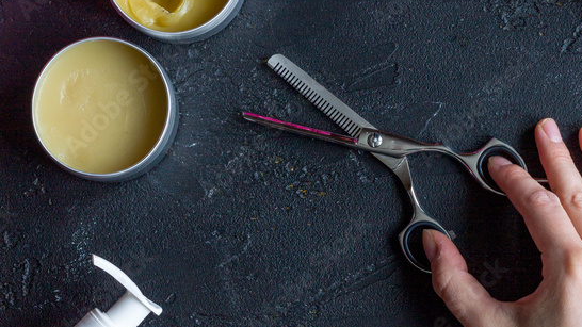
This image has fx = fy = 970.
**Question:** How long would a straight line from the jar of yellow wax at (x=104, y=110) to the silver hairdressing scissors at (x=383, y=150) be?
[A] 0.14 metres
[B] 0.10 metres
**Answer:** [A]

**Question:** Is the separation between the jar of yellow wax at (x=104, y=110) and the camera under 0.31 metres?
[A] No
[B] Yes
**Answer:** [A]

**Question:** How far away from the viewer does the point at (x=0, y=262) sit?
[A] 0.72 metres
[B] 0.35 metres
[C] 0.50 metres
**Answer:** [C]

